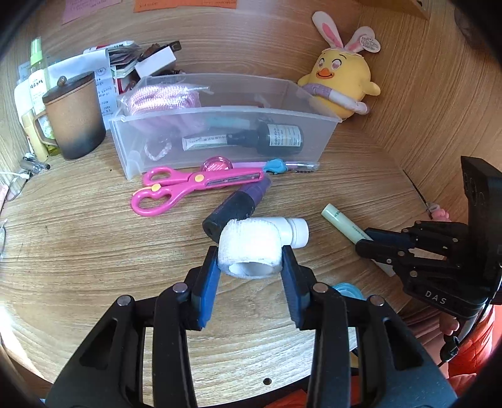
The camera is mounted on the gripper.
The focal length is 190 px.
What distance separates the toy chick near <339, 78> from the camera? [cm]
About 29.9 centimetres from the camera.
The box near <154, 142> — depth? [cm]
The depth is 16.7 centimetres.
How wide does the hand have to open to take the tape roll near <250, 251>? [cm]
About 3.5 centimetres across.
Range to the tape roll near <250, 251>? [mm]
99 millimetres, roughly.
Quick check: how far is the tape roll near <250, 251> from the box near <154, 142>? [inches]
Estimated: 5.7 inches.
